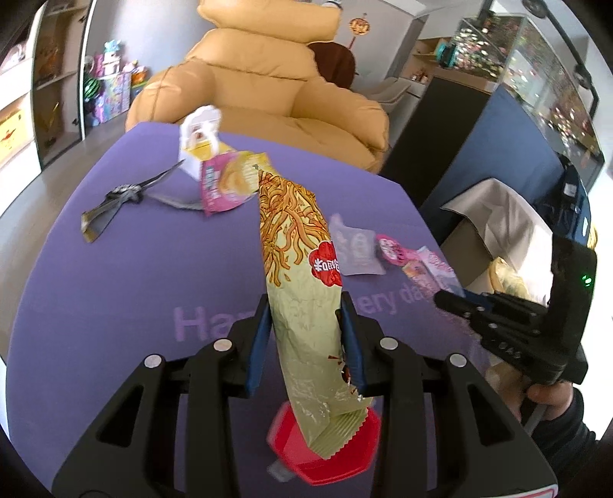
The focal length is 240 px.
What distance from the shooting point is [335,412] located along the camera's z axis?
0.085 meters

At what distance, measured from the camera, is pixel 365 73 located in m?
3.279

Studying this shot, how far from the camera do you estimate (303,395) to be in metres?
0.088

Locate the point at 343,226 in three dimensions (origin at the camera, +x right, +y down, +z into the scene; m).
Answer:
(0.049, -0.024, 0.294)

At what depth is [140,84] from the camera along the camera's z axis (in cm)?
142.1

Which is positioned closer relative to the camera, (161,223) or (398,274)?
(161,223)

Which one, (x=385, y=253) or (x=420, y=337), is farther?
(x=385, y=253)

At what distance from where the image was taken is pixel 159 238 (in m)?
0.182

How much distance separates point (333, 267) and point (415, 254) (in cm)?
21.7

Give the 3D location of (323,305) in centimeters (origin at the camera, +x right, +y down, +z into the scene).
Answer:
(0.9, 2.7, 10.2)

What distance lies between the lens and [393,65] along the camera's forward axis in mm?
3031

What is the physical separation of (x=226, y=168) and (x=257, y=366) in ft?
0.705

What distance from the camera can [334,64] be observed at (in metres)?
1.534

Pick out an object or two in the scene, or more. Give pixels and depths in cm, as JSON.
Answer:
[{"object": "purple table", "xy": [115, 291], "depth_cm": 13.4}, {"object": "small white carton", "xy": [199, 144], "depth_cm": 24.8}, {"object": "long green noodle snack bag", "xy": [299, 268], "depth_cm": 10.6}, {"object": "dark crumpled wrapper", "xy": [115, 199], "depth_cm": 16.4}]

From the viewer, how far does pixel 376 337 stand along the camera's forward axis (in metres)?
0.081

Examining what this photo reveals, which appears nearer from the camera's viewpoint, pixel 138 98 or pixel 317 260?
pixel 317 260

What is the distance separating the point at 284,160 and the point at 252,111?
461 millimetres

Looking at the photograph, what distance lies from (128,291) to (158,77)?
49.7 centimetres
